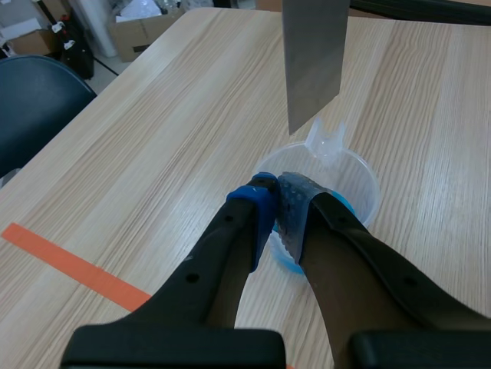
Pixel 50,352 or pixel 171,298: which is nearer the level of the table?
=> pixel 50,352
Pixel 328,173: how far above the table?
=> approx. 64mm
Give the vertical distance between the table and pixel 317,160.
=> approx. 78mm
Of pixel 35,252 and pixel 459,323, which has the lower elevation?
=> pixel 35,252
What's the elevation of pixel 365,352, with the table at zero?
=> approx. 221mm
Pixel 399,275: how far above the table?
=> approx. 206mm
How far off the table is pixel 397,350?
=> approx. 222mm
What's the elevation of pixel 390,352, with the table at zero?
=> approx. 222mm
